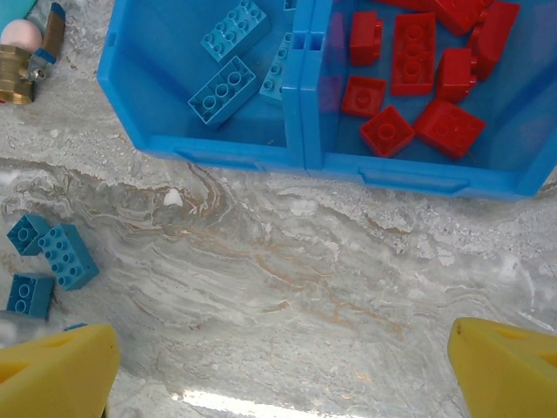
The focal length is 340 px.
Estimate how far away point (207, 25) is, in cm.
35.1
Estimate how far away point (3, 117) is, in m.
0.414
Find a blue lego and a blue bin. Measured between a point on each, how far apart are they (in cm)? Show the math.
Blue lego: pixel (246, 23), depth: about 32.1 cm
Blue bin: pixel (155, 63), depth: about 28.2 cm
Gap across the image: about 9.1 cm
Depth gap = 32.1 - 28.2 = 3.9 cm
Distance = sqrt(gap across the image^2 + depth gap^2) = sqrt(9.1^2 + 3.9^2) = 9.9 cm
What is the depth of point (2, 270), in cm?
38.2
